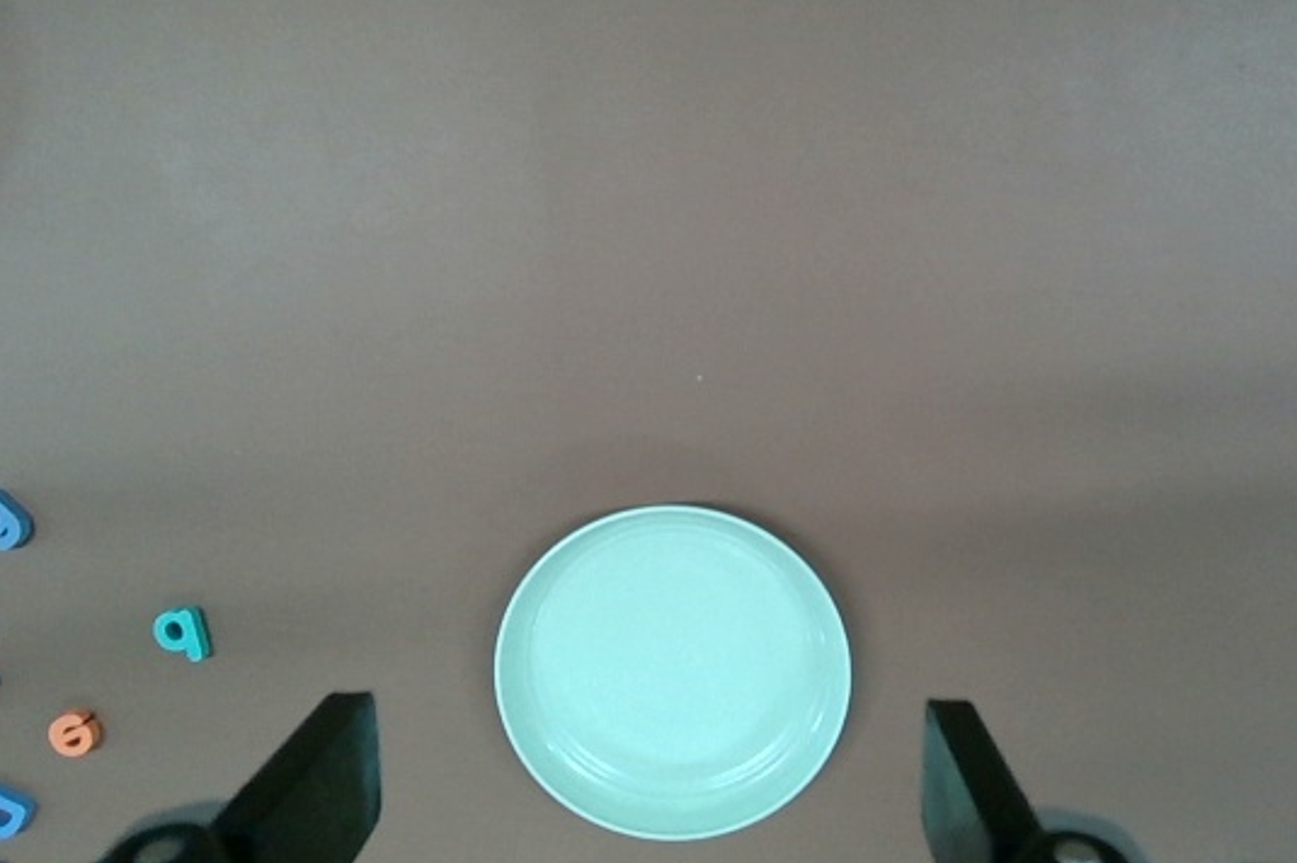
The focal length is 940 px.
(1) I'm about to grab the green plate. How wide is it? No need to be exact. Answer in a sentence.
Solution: For the green plate, the width is 200 millimeters.
